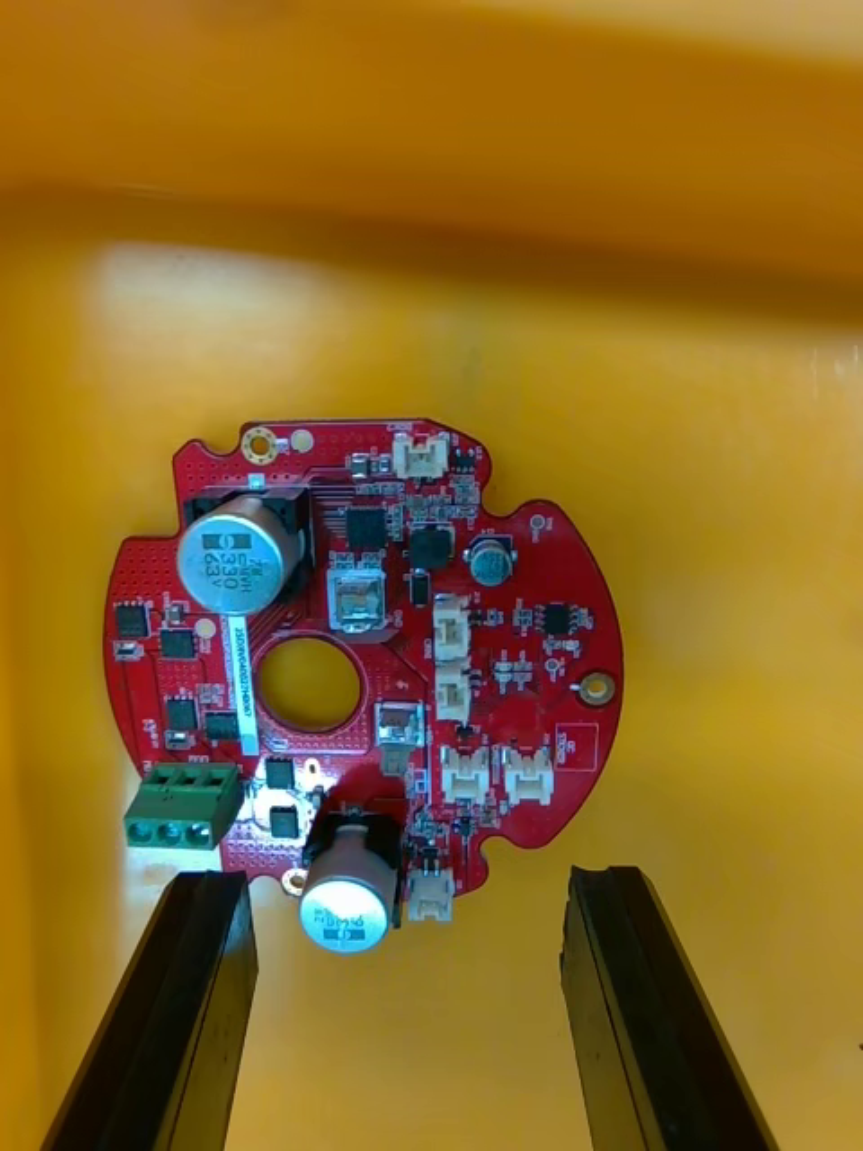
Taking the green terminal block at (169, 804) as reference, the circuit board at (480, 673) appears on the right side in the photo.
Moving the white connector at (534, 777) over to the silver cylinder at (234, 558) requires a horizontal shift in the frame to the left.
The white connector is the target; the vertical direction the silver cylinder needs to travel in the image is down.
